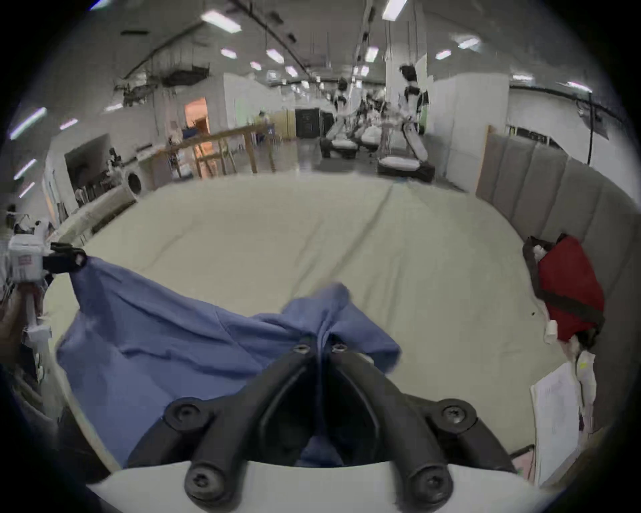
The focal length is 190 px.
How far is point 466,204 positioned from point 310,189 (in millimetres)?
629

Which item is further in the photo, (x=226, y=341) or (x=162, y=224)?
(x=162, y=224)

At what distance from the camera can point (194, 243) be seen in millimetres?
409

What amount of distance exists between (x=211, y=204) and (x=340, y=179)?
52.8 centimetres

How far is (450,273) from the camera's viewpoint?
12.33 inches

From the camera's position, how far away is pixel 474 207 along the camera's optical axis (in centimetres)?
57.5

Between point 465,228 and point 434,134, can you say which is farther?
point 434,134

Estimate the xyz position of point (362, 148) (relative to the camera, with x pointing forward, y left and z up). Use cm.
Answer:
(391.2, -96.9, 253.4)

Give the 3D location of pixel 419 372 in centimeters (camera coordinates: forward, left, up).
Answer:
(18.5, -12.2, -14.2)

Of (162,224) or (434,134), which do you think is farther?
(434,134)

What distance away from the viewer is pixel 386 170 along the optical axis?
6.544 feet

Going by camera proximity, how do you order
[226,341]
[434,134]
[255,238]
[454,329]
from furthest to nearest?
1. [434,134]
2. [255,238]
3. [454,329]
4. [226,341]

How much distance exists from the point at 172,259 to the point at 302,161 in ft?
11.962

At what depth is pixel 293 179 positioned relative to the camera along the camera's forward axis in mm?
780

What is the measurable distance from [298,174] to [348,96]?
3.094 meters

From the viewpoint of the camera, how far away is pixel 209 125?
4.996 m

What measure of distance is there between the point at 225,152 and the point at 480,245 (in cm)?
334.1

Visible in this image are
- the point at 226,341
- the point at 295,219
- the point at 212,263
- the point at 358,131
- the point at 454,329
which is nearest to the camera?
the point at 226,341

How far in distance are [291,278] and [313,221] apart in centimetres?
20.0

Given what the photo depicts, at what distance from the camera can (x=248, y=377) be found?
152 mm

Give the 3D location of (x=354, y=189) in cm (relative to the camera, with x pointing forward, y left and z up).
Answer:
(66.3, -12.5, 24.7)

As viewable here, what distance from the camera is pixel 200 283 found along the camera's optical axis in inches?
12.00

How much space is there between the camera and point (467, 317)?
0.236 m
